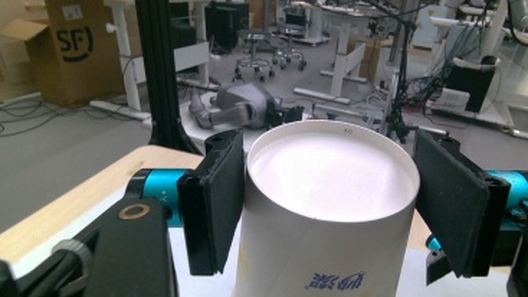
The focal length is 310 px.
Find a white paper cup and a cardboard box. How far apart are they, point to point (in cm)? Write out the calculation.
White paper cup: pixel (333, 182), depth ~ 8.4 cm
Cardboard box: pixel (71, 45), depth ~ 191.1 cm
Offset across the image ~ 156.7 cm
Depth offset = 191.1 - 8.4 = 182.7 cm
Distance = sqrt(offset across the image**2 + depth offset**2) = sqrt(156.7**2 + 182.7**2) = 240.7 cm
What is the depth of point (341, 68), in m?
2.47
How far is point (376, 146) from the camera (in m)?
0.10
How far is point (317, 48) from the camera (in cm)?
443.9
